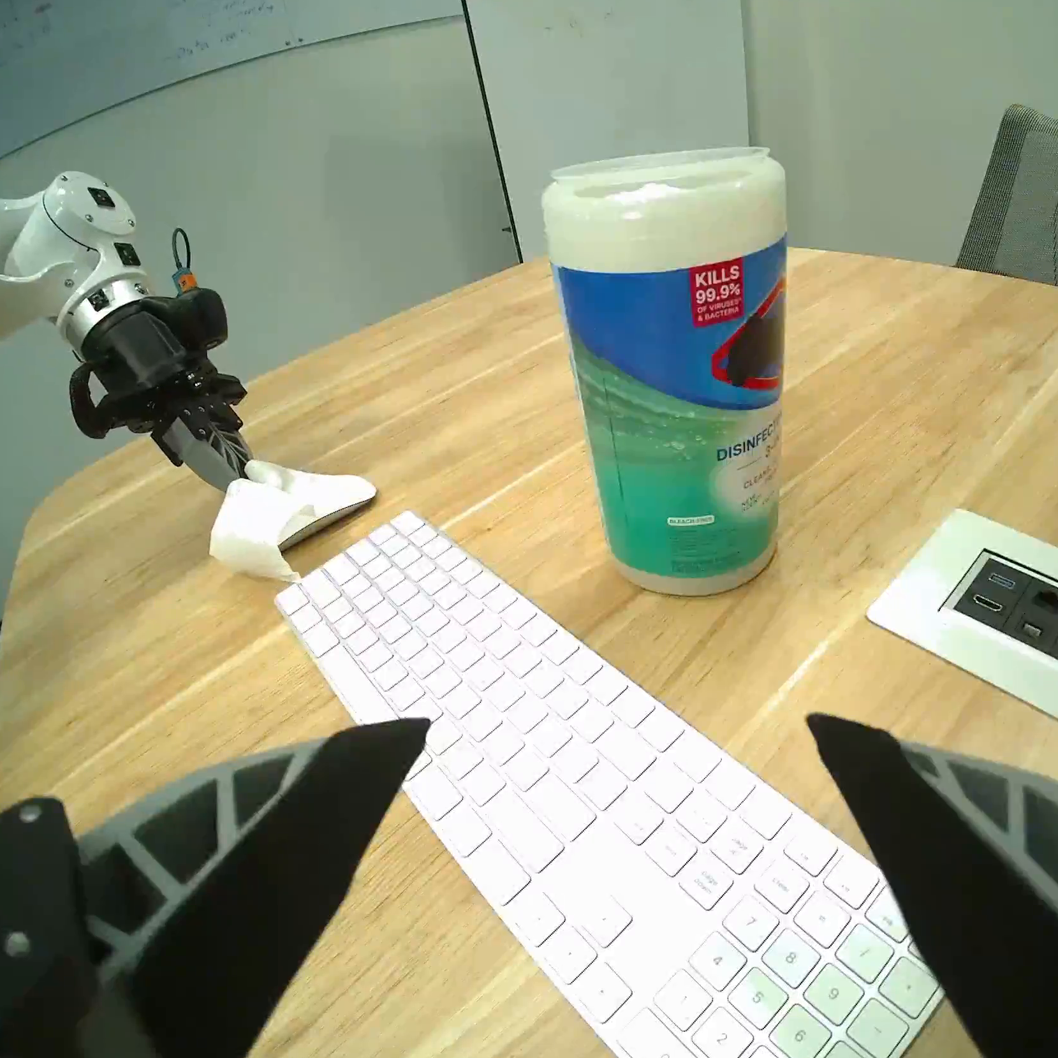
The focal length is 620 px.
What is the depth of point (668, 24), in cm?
187.4
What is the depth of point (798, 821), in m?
0.245
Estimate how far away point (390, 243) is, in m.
1.874
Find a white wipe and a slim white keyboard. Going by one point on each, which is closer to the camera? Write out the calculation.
White wipe: pixel (270, 510), depth ≈ 43.1 cm
Slim white keyboard: pixel (718, 936), depth ≈ 21.8 cm
Depths: 21.8 < 43.1
Closer: slim white keyboard
